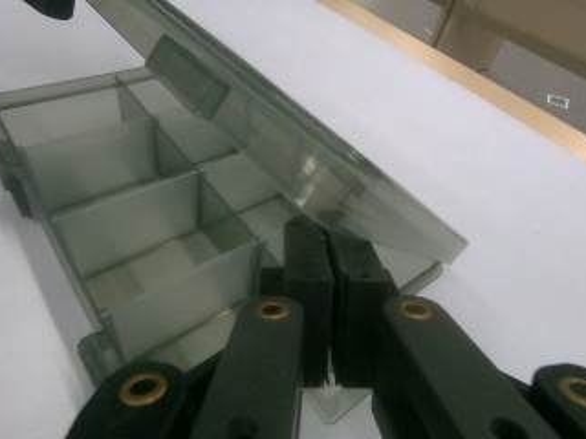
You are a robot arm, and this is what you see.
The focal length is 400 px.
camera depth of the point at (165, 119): 21 cm
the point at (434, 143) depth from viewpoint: 31 cm
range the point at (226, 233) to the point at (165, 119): 7 cm
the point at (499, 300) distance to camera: 21 cm
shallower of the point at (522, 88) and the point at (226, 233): the point at (226, 233)
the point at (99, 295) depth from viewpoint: 18 cm
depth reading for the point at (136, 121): 20 cm
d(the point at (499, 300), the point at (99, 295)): 20 cm
